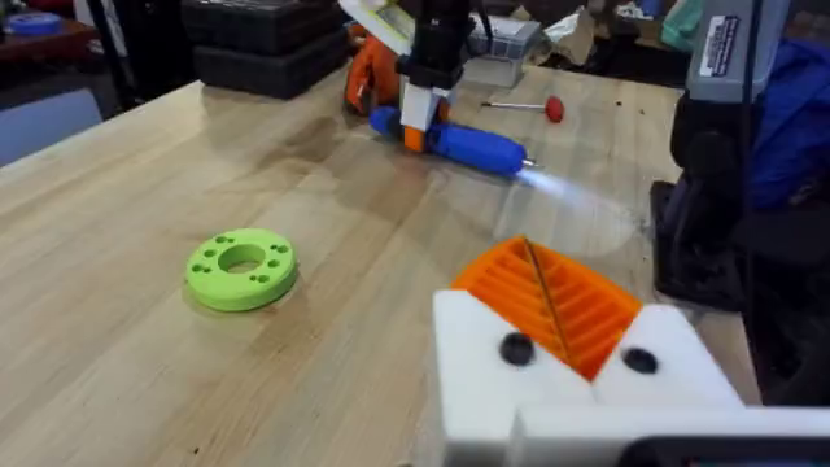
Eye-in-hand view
Question: teleop here, will the green disc fit between the pads at 4 inches open?
Options: No | Yes
Answer: Yes

Question: What's the depth of the green disc in this frame?
Options: 27 inches | 15 inches
Answer: 15 inches

